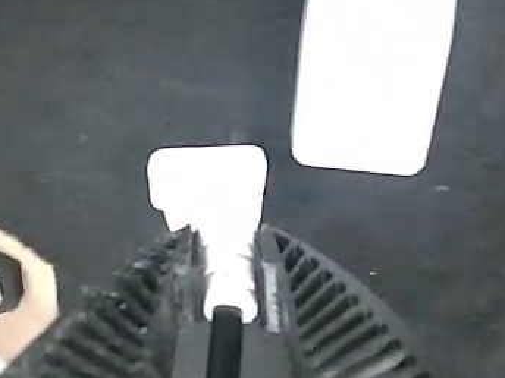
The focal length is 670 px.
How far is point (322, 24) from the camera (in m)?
0.139
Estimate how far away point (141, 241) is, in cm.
18.6
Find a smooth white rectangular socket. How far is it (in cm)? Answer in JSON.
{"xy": [375, 62], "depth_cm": 14.0}
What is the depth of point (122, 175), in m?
0.176
